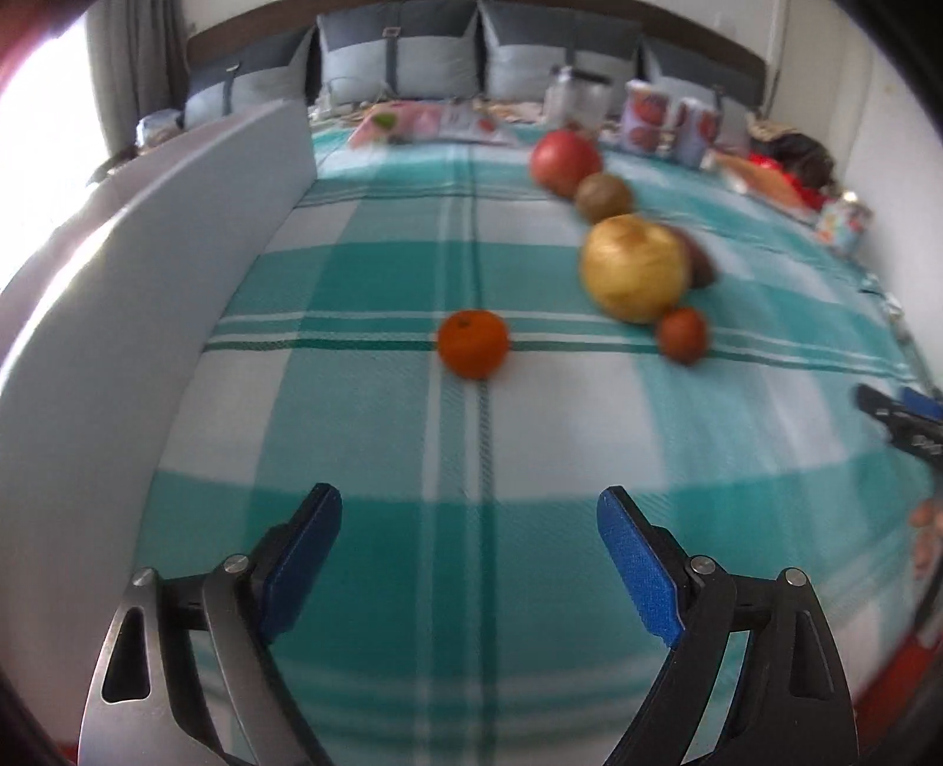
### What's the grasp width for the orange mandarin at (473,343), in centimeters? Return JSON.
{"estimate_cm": 3.3}

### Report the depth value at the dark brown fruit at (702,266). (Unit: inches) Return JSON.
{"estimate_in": 7.6}

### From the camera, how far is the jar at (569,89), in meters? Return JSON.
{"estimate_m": 0.341}

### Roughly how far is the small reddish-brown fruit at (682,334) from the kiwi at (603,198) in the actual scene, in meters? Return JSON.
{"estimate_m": 0.134}

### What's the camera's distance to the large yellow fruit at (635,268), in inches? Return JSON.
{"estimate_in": 6.3}

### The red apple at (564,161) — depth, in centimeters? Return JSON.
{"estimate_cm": 25.0}

